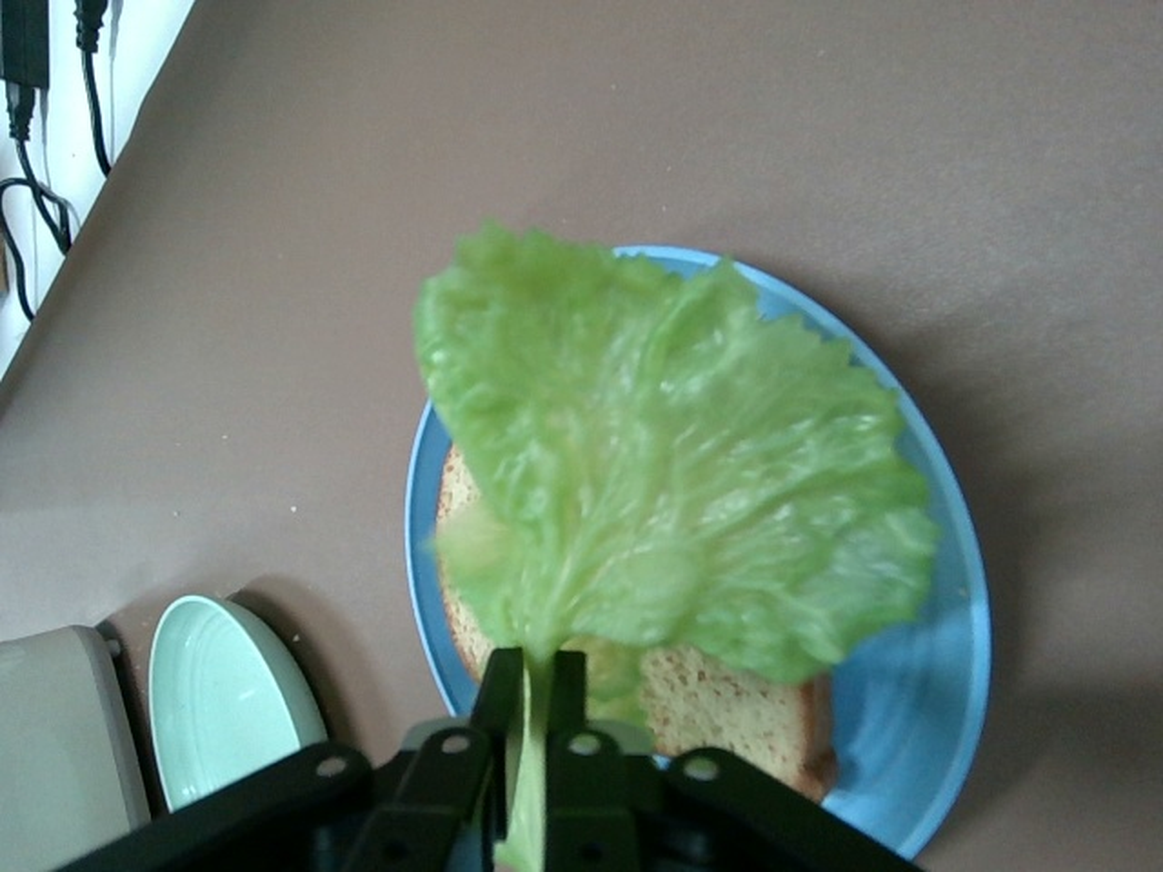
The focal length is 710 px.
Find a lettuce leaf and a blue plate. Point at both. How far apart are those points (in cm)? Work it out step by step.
Lettuce leaf: pixel (664, 491), depth ~ 14.3 cm
Blue plate: pixel (909, 727), depth ~ 17.6 cm
Gap in the image plane ~ 9.0 cm
Depth gap = 17.6 - 14.3 = 3.3 cm
Total distance = sqrt(gap in the image plane**2 + depth gap**2) = sqrt(9.0**2 + 3.3**2) = 9.6 cm
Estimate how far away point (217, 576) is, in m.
0.44
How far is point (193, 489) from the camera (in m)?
0.45
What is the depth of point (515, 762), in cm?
14.3
